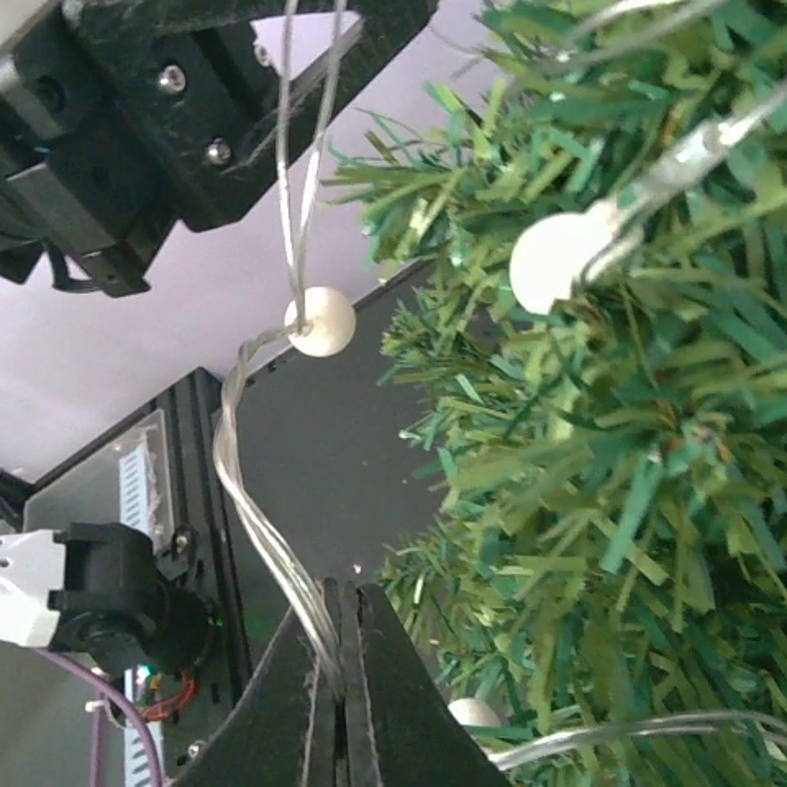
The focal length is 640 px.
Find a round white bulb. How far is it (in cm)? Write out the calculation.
Location: (554, 250)
Endpoints: (518, 302), (583, 214)
Span in the image = sqrt((583 - 518)**2 + (302 - 214)**2) = 109 px
Real span ~ 1.4 cm
Distance from the camera = focal length * real span / span in the image = 640 * 1.4 / 109 = 8.2 cm
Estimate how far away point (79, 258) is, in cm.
17.7
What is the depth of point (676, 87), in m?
0.082
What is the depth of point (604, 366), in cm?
6.5
